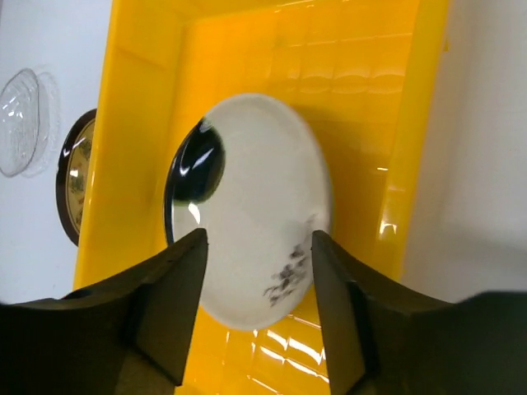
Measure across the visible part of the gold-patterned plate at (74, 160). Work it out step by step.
Actual size ≈ 13.0 cm
Opposite edges: (64, 229), (80, 118)
Apparent size = √((80 - 64)² + (229 - 118)²) = 112 px
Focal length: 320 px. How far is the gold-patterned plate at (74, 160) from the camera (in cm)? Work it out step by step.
Distance from the camera = focal length · actual size / apparent size = 320 · 13.0 / 112 = 37.1 cm
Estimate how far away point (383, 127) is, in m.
0.20
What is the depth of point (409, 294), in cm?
7.6
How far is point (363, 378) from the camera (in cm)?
7.3
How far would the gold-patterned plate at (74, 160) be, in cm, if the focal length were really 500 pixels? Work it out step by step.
Distance from the camera = focal length · actual size / apparent size = 500 · 13.0 / 112 = 58.0 cm
